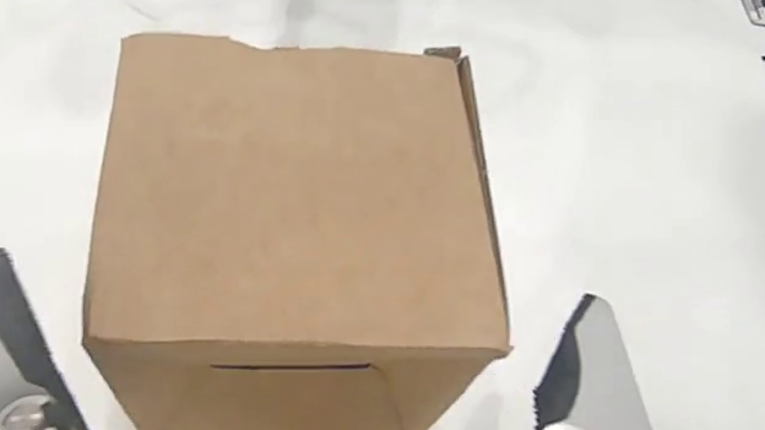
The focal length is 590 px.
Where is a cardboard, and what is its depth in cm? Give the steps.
Position in the image: (297, 265)
Edges: (93, 238), (496, 241)
Size in pixels = √((496 - 93)² + (241 - 238)²) = 403 px
Actual size ≈ 7.7 cm
Distance from the camera = focal length · actual size / size in pixels = 590 · 7.7 / 403 = 11.3 cm
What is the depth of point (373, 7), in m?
0.280
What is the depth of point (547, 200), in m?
0.231
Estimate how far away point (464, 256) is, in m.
0.112
